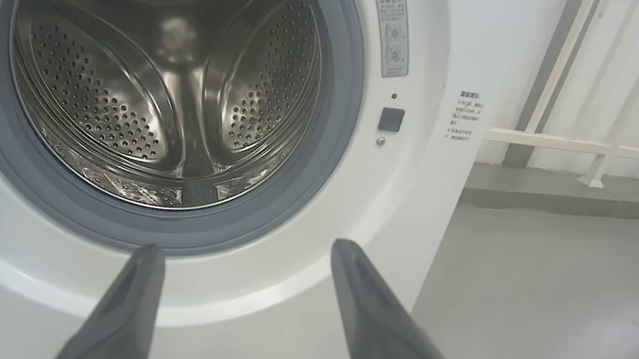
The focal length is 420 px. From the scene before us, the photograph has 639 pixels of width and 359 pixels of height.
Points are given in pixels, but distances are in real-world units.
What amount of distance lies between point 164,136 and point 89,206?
0.324m

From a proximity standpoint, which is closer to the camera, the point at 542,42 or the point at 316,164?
the point at 316,164

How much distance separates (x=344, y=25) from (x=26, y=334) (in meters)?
0.431

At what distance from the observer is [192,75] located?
68.1cm

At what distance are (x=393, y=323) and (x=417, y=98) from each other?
1.208ft

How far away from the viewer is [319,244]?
46.4cm

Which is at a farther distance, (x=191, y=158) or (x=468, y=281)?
(x=468, y=281)

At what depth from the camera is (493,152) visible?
1.776 metres

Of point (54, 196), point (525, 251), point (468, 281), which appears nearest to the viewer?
point (54, 196)

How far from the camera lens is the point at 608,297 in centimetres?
116.2

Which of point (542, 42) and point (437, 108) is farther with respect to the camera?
point (542, 42)

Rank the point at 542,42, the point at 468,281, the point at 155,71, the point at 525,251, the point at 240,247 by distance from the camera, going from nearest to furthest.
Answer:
the point at 240,247
the point at 155,71
the point at 468,281
the point at 525,251
the point at 542,42

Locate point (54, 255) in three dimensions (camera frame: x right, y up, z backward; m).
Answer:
(-0.259, -0.074, -0.380)

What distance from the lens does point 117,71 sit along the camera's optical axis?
63.9 centimetres

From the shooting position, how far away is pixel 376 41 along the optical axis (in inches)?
15.33

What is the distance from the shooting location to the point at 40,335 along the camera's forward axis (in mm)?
390

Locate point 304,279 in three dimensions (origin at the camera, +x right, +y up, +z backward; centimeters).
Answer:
(-1.6, -11.2, -46.5)

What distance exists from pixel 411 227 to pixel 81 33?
54.7 centimetres

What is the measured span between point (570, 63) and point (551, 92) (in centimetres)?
11.8

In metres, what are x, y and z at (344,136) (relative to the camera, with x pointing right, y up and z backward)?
(0.023, 0.040, -0.416)

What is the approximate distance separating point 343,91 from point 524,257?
1078 millimetres

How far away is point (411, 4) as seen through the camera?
0.383 metres

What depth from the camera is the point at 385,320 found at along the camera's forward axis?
78mm
